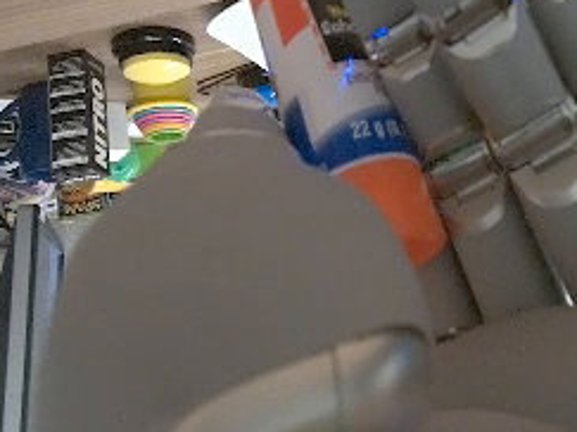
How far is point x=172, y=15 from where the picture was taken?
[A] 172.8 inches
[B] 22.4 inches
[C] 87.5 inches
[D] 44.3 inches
B
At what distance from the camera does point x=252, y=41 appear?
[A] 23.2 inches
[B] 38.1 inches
A
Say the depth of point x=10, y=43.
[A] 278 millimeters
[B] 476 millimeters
B
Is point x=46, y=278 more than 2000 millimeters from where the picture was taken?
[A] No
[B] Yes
A
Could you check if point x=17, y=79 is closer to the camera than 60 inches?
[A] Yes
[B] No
A
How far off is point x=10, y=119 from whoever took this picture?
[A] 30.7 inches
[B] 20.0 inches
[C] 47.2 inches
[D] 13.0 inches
A
